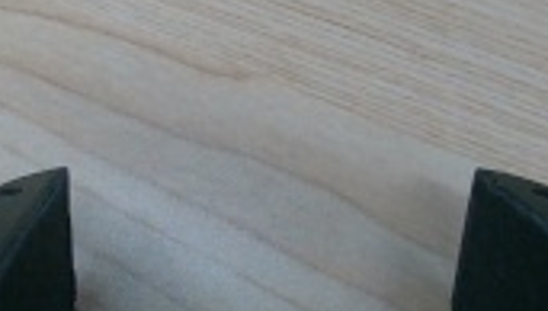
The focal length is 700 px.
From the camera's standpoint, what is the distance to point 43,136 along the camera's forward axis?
4.90 inches

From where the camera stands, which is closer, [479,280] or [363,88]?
[479,280]

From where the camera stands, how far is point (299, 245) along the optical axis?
0.383ft

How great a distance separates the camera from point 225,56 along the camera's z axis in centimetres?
13.7

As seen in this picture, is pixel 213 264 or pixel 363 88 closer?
pixel 213 264

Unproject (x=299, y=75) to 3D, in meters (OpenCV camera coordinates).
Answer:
(0.004, -0.015, 0.136)

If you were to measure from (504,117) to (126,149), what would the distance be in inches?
2.74

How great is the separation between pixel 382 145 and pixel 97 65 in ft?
0.185

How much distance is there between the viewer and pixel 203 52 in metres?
0.137

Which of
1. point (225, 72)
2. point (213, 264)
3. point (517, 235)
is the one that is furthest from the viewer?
point (225, 72)

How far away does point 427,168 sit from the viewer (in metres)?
0.127

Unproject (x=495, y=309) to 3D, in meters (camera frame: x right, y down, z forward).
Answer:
(0.027, 0.019, 0.088)

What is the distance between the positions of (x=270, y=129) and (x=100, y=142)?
31 millimetres

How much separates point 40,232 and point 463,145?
8.0cm

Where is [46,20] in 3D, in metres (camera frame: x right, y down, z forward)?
(-0.047, -0.027, 0.140)

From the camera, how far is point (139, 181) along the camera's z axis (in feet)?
0.397

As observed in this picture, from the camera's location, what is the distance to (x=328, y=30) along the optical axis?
0.143m

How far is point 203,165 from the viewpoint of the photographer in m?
0.124

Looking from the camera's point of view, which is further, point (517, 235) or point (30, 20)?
point (30, 20)

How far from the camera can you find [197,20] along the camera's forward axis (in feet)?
0.465

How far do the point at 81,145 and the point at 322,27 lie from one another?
5.4 cm

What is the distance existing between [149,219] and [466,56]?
7.0cm

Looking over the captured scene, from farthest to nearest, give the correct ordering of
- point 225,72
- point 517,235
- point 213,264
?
point 225,72
point 213,264
point 517,235
